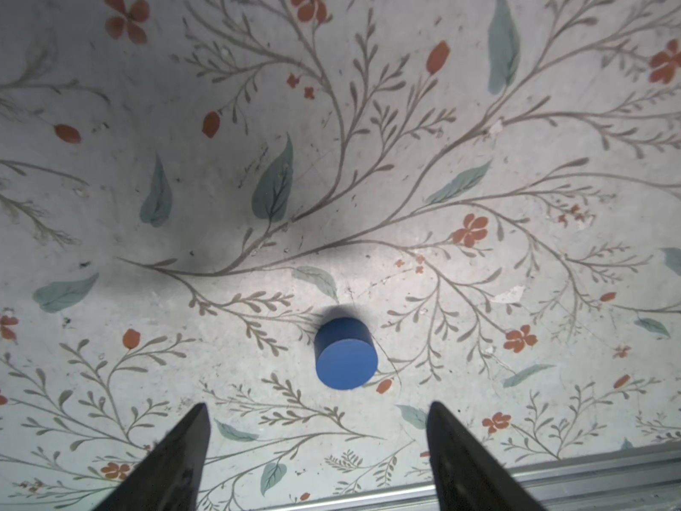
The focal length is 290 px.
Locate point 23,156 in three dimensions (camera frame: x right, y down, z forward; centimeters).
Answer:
(-11.4, -3.3, 9.3)

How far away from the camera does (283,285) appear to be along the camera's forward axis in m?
0.131

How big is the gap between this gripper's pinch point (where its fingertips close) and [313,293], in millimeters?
54

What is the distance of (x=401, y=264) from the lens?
0.136 metres

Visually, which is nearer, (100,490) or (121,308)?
(121,308)

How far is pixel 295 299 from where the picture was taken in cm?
13.5

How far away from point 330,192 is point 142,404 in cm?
14.4

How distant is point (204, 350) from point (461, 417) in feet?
0.525

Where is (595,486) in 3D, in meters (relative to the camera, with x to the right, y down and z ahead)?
(0.202, 0.172, 0.246)

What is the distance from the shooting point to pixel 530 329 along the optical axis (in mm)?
166

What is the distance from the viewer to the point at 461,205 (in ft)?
0.424

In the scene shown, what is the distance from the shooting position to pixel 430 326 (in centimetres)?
15.4

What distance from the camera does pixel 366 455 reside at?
190 millimetres

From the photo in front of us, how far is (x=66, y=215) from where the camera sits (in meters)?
0.103

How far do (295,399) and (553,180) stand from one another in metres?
0.160

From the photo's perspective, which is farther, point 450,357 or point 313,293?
point 450,357

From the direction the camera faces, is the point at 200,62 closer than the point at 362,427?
Yes

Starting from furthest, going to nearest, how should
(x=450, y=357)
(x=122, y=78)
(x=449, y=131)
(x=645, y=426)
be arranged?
(x=645, y=426), (x=450, y=357), (x=449, y=131), (x=122, y=78)

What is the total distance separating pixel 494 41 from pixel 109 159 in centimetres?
14.4

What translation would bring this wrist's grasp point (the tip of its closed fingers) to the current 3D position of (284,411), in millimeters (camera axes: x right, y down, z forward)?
(-24, 33, 69)

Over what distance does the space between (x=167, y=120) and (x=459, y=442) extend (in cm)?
13.1

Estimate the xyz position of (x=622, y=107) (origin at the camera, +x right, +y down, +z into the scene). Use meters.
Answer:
(0.112, -0.055, 0.124)

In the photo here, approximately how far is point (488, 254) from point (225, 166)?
4.83 inches

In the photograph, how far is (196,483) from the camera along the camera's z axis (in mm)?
82

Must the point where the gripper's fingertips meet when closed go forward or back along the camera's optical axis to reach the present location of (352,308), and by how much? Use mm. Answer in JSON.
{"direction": "forward", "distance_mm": 48}

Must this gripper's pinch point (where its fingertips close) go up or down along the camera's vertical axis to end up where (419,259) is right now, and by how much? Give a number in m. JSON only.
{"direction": "up", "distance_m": 0.049}

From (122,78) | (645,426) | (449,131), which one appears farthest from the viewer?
(645,426)
